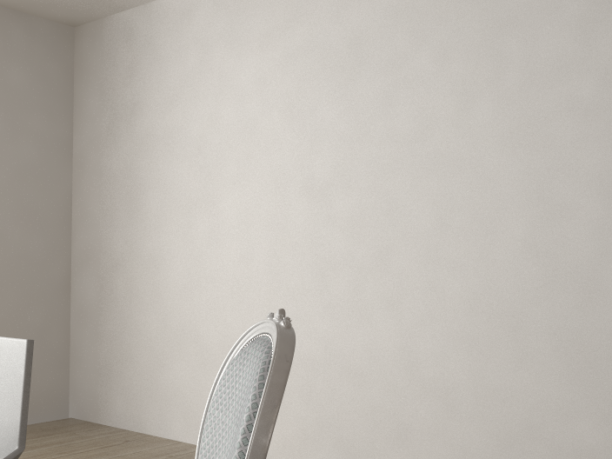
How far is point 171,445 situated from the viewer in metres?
3.87

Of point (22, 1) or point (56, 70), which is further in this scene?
point (56, 70)

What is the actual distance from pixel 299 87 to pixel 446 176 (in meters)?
0.88

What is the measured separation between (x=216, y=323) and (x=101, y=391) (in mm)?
1019

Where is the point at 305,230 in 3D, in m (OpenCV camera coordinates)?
(0.00, 0.01, 3.52)

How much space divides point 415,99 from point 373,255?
67 centimetres

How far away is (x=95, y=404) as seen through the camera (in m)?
4.40

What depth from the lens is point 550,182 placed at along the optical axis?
112 inches

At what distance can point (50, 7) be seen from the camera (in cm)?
431

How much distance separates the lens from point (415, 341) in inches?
124

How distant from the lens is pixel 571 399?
9.09ft

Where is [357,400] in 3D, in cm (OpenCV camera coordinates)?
(22, 73, 331)

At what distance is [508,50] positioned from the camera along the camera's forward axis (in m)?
2.98

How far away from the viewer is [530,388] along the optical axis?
2.86 metres

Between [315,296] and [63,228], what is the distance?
1878 mm

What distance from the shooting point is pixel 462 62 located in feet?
10.1

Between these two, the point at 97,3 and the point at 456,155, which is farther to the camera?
the point at 97,3

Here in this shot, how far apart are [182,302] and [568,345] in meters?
1.98

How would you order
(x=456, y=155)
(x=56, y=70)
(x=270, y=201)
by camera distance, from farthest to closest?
(x=56, y=70)
(x=270, y=201)
(x=456, y=155)

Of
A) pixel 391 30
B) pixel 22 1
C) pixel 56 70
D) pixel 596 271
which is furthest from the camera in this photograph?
pixel 56 70

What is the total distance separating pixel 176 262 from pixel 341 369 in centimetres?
116

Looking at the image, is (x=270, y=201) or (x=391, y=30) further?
(x=270, y=201)

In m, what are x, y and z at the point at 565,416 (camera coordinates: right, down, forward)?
(0.92, 0.67, 2.78)
